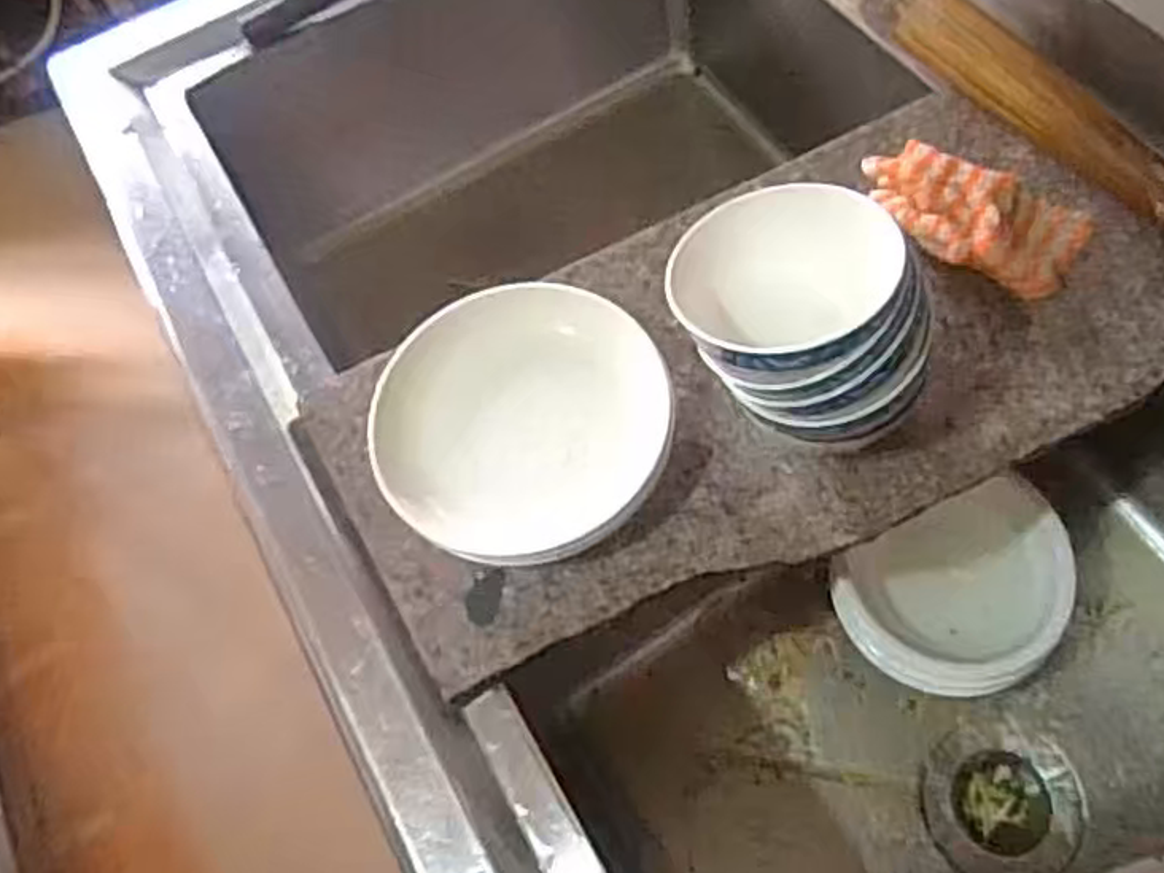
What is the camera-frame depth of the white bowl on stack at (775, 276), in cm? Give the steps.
Opposite edges: (665, 270), (917, 270)
True span parallel to the image plane ~ 13.2 cm
Span in pixels = 917 - 665 = 252 px
Focal length ~ 1030 px
Distance from the camera = focal length * true span / span in pixels = 1030 * 13.2 / 252 = 54.0 cm
